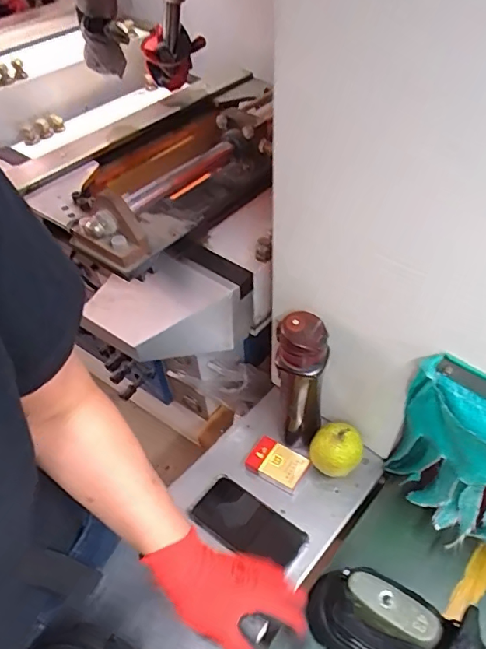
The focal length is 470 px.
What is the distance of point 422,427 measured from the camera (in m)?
0.578

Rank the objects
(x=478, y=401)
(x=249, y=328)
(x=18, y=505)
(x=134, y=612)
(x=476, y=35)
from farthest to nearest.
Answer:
(x=249, y=328) > (x=134, y=612) > (x=478, y=401) > (x=18, y=505) > (x=476, y=35)

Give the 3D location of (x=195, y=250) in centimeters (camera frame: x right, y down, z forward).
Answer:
(-6.8, -10.7, 75.5)

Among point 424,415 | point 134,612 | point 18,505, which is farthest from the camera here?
point 134,612

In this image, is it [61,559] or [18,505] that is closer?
[18,505]

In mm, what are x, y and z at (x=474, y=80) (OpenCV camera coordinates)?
(111, -114, 227)

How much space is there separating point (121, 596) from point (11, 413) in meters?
0.483

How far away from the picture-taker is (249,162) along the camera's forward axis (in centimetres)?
79.3

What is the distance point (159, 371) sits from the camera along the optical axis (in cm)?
123.4

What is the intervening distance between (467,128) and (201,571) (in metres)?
0.409

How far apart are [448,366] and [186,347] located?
39.3 cm

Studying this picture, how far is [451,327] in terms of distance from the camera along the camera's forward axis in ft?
1.679

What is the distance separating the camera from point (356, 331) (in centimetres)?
60.4

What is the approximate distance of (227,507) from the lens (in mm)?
697

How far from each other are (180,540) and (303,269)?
1.106ft

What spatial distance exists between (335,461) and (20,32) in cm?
123.2

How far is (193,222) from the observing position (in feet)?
2.385

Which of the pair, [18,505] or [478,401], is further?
[478,401]

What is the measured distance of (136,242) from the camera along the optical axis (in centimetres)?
65.8

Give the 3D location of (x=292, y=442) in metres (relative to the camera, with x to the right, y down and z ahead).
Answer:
(0.082, 0.193, 0.745)

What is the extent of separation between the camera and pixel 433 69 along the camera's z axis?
0.783ft

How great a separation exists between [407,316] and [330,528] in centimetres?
34.2

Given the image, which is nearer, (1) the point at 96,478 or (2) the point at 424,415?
(1) the point at 96,478
